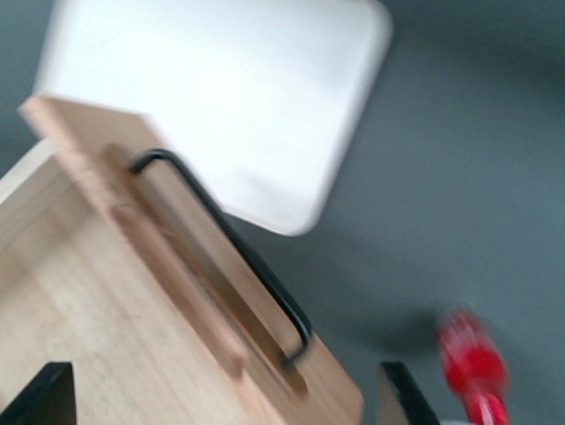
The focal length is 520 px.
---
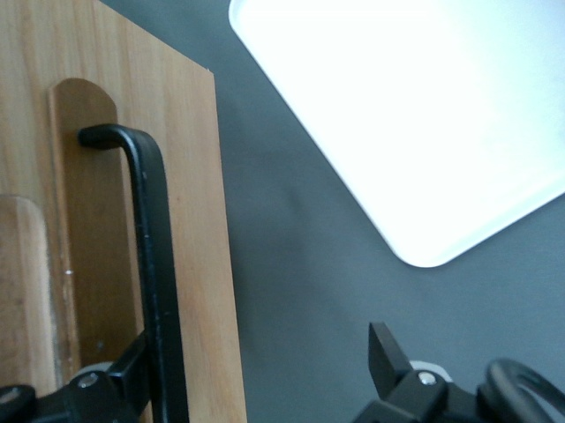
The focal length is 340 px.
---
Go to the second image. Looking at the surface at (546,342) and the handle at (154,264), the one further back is the surface at (546,342).
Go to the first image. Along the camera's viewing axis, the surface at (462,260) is 549 mm out.
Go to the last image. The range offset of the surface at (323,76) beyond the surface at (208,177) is 151 mm.
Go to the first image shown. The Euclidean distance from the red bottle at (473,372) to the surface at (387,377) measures 334 mm.
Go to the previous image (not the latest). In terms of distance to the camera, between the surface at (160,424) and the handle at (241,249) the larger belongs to the surface at (160,424).
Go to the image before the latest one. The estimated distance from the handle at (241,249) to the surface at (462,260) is 317 mm.
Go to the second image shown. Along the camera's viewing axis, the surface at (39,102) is 128 mm out.
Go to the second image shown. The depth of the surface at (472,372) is 323 mm.
